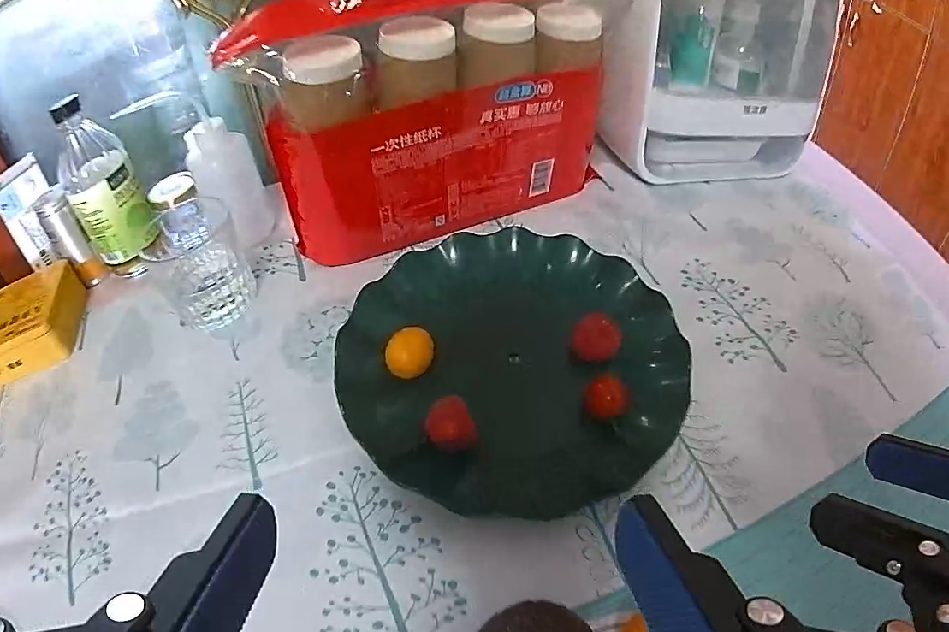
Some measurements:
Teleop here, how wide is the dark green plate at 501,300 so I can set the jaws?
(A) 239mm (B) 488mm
A
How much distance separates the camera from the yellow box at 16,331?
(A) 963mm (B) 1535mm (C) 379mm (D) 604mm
C
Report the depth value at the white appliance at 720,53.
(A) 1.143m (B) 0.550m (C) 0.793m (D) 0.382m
D
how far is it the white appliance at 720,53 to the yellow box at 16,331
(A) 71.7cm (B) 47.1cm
A
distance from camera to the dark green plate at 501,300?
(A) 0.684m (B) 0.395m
B
